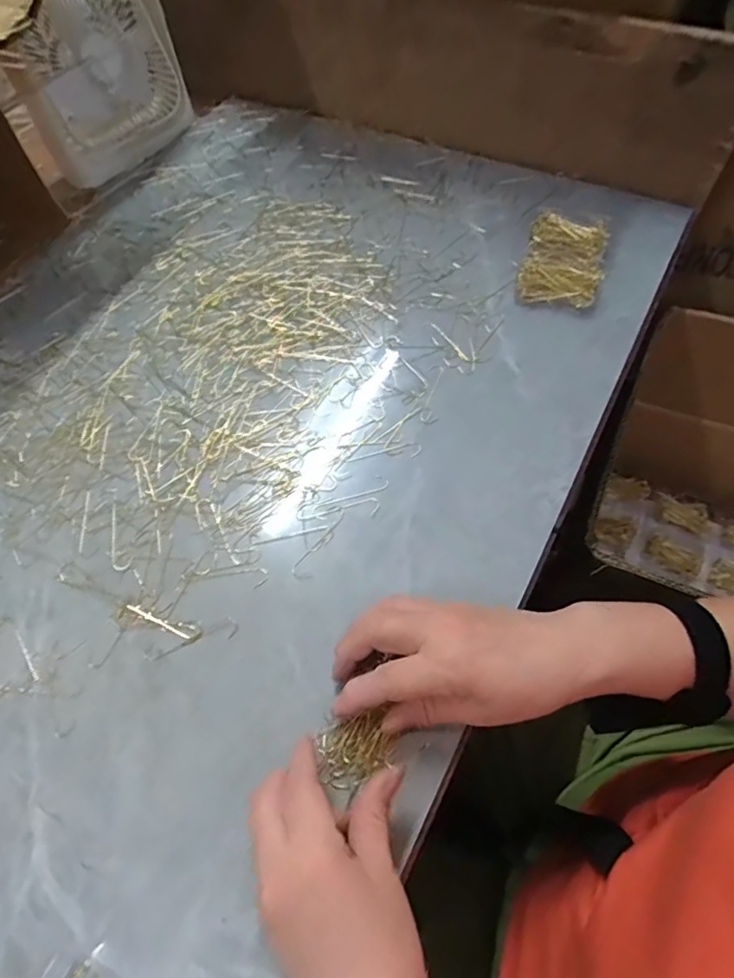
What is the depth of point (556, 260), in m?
0.52
